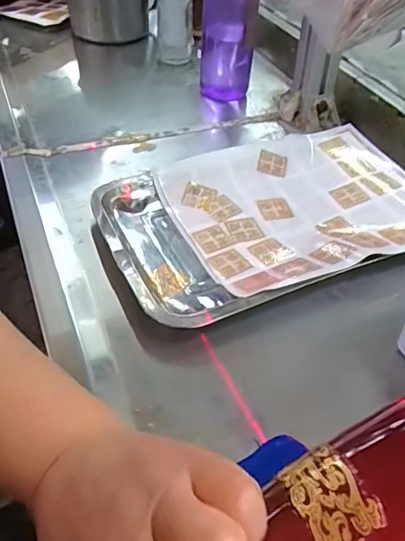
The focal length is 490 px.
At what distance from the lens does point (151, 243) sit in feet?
1.533

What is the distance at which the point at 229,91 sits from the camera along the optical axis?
690mm

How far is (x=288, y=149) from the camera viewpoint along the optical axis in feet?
1.890

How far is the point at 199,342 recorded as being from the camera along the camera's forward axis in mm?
390

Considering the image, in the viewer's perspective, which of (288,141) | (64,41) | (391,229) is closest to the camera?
(391,229)

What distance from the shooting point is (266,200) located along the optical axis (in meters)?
0.523

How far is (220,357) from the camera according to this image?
395mm

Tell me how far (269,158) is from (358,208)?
11.9cm

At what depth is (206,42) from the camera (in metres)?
0.661

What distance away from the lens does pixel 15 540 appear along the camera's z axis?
0.415 meters

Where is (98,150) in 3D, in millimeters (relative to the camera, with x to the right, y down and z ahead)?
(-124, -145, 592)

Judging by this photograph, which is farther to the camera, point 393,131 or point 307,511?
point 393,131

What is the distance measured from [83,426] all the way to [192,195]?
31.5cm

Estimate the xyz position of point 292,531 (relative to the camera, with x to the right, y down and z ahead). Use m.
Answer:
(0.038, 0.108, 0.207)

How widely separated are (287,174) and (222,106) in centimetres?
18.7

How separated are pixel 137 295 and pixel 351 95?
1.488 feet

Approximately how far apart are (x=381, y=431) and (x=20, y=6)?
100.6 cm

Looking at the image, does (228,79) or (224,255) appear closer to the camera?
(224,255)

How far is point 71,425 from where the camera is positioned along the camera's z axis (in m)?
0.244

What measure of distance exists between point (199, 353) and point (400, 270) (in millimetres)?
201

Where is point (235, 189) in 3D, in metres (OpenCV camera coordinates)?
(0.036, -0.089, 0.531)

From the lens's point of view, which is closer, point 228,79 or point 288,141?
point 288,141

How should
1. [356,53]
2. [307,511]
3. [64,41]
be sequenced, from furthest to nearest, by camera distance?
[64,41] → [356,53] → [307,511]
